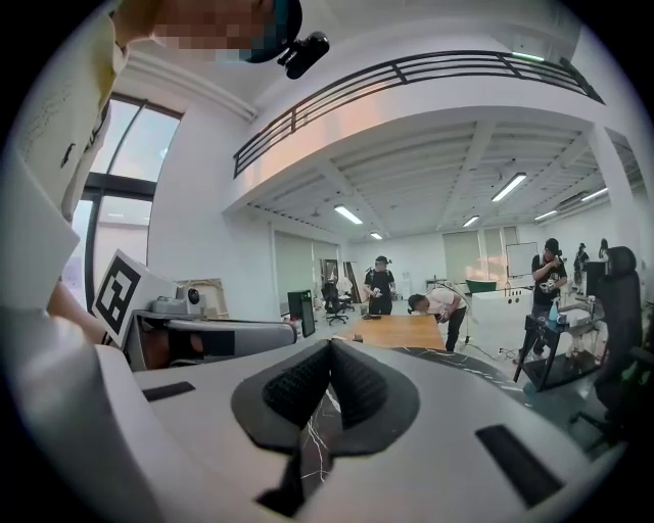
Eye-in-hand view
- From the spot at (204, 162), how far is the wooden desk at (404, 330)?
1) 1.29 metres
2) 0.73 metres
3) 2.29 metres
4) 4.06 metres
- 4) 4.06 metres
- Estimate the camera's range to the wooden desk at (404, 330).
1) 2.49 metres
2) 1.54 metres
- 2) 1.54 metres
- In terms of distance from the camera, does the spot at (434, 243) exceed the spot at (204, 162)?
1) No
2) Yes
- 2) Yes
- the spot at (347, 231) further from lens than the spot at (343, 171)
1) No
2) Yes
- 2) Yes
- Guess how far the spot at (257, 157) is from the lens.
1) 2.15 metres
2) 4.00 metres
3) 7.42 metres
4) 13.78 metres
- 1) 2.15 metres
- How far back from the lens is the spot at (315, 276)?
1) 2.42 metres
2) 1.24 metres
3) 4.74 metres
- 3) 4.74 metres
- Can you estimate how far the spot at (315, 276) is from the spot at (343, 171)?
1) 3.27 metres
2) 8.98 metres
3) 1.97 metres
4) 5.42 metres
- 1) 3.27 metres
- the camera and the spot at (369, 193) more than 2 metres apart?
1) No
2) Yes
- 2) Yes
